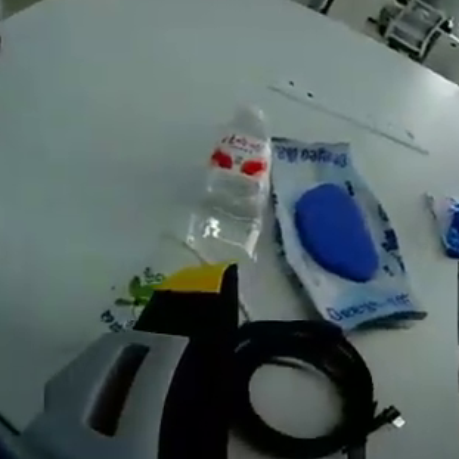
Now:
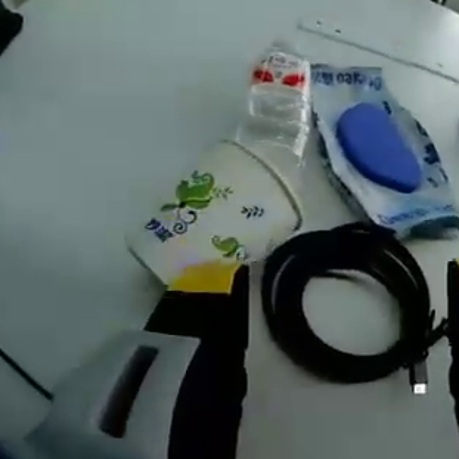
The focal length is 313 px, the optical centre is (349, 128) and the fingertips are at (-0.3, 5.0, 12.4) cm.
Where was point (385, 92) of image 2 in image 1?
[350, 170]
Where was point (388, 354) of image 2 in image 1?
[329, 437]
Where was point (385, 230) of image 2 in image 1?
[333, 327]
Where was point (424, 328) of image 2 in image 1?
[368, 412]
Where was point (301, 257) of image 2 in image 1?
[250, 346]
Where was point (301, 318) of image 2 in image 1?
[248, 403]
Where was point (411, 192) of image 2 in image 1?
[365, 282]
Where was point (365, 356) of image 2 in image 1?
[305, 438]
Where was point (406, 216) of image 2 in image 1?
[356, 310]
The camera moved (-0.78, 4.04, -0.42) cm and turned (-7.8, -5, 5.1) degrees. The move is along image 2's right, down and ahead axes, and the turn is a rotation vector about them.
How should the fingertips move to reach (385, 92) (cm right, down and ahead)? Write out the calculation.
Same point in image 1: (350, 170)
Lens distortion: small
Without the rotation = (350, 170) rotated by (7.8, 5, -5.1) degrees = (379, 126)
Shift in y = 126 - 92 = 34 px
Pixels from centre = 126 - 128 = -2 px
Depth = (focal length × move down - pixels from centre × move ahead) / shift = (313 × 4.04 - (-2) × (-0.42)) / 34 = (1264.52 - 0.84) / 34 = 1263.68 / 34 = 37.2 cm
Right of the camera = (x - centre x) × depth / focal length = (385 - 349) × 37.2 / 313 = 4.3 cm
Down from the camera = (y - centre y) × depth / focal length = (92 - 128) × 37.2 / 313 = -4.3 cm
Offset = (right, down, depth) - fingertips = (4.3, -4.3, 37.2) - (-0.3, 5.0, 12.4) = (4.6, -9.3, 24.8) cm
Between the fingers? no
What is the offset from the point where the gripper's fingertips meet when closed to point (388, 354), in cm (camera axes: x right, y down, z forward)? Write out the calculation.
Same point in image 1: (329, 437)
Lens distortion: too large to triangulate
Depth ≈ 14.8 cm
Right of the camera ≈ 2.4 cm
Down from the camera ≈ 13.4 cm
Offset = (right, down, depth) - fingertips = (2.4, 13.4, 14.8) - (-0.3, 5.0, 12.4) = (2.7, 8.4, 2.4) cm
Between the fingers? no
